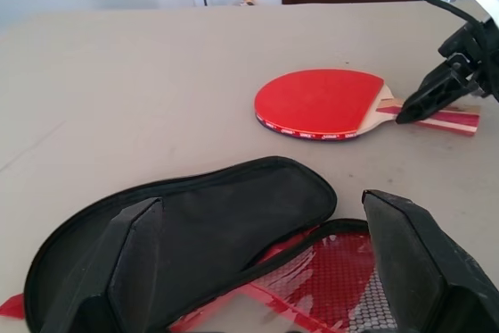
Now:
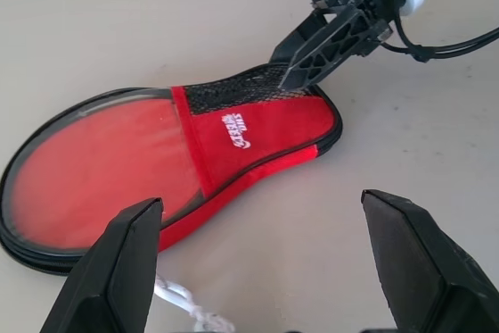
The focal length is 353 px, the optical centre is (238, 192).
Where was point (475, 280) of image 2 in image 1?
on the gripper
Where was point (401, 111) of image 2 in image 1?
[378, 174]
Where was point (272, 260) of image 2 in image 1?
[270, 327]
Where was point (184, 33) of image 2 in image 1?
[177, 113]
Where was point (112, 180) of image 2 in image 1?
hidden
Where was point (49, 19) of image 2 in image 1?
[53, 106]
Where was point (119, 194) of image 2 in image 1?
hidden
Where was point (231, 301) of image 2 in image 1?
out of view
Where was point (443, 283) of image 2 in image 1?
on the gripper
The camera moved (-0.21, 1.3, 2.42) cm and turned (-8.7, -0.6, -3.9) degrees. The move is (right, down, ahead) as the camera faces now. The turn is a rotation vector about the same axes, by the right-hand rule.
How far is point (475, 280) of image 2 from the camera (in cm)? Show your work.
Match in image 1: it moves with the camera, so can't triangulate
Estimated depth ≈ 7.4 cm
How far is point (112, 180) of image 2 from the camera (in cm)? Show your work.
Match in image 1: hidden, so can't triangulate
Estimated depth ≈ 28.7 cm
